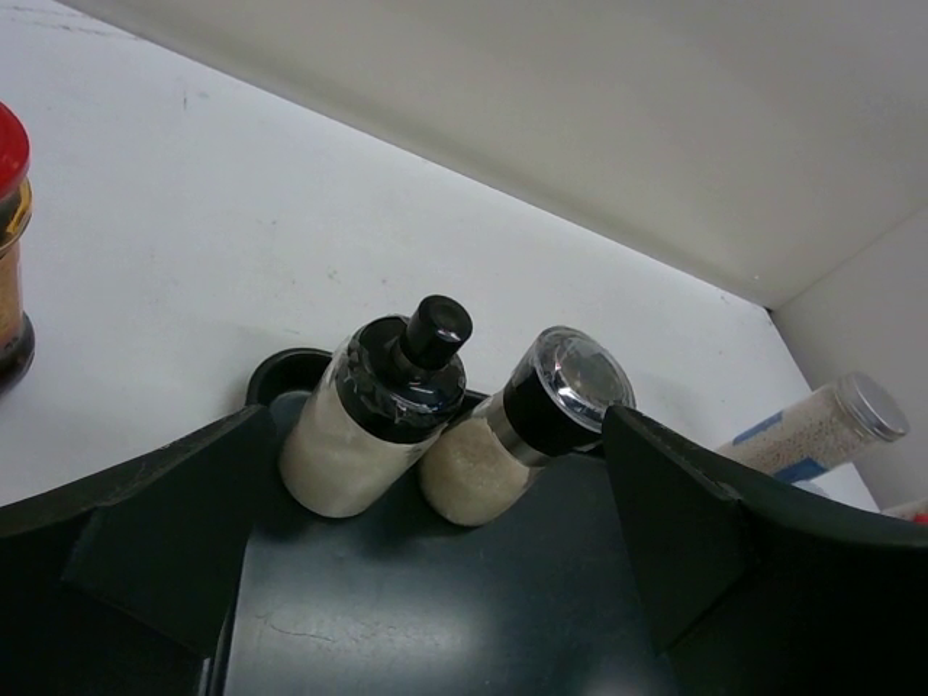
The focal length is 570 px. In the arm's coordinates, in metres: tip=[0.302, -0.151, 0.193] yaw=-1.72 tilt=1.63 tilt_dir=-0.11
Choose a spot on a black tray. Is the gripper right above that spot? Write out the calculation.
Black tray: at (387, 601)
Where the gripper would land: (248, 617)
Error right in the picture ≈ 0.070 m
Error up in the picture ≈ 0.021 m
Picture right, in the arm's axes = (cos(yaw), sin(yaw)) = (cos(-1.72), sin(-1.72)) = (-0.149, -0.989)
Picture up, in the arm's axes = (-sin(yaw), cos(yaw)) = (0.989, -0.149)
Move = error right × picture right + error up × picture up = 0.070 × (-0.149, -0.989) + 0.021 × (0.989, -0.149) = (0.010, -0.072) m
Goal = tip + move = (0.302, -0.151) + (0.010, -0.072) = (0.312, -0.223) m
Length of the move = √(0.010² + (-0.072)²) = 0.073 m
Lined up (within 0.02 m)? 0.073 ≥ 0.02, so no
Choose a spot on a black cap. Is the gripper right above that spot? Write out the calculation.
Black cap: at (440, 326)
Where the gripper would land: (248, 617)
Error right in the picture ≈ 0.019 m
Error up in the picture ≈ 0.075 m
Picture right, in the arm's axes = (cos(yaw), sin(yaw)) = (cos(-1.72), sin(-1.72)) = (-0.149, -0.989)
Picture up, in the arm's axes = (-sin(yaw), cos(yaw)) = (0.989, -0.149)
Move = error right × picture right + error up × picture up = 0.019 × (-0.149, -0.989) + 0.075 × (0.989, -0.149) = (0.071, -0.030) m
Goal = tip + move = (0.302, -0.151) + (0.071, -0.030) = (0.373, -0.181) m
Length of the move = √(0.071² + (-0.030)²) = 0.077 m
Lined up (within 0.02 m)? 0.077 ≥ 0.02, so no
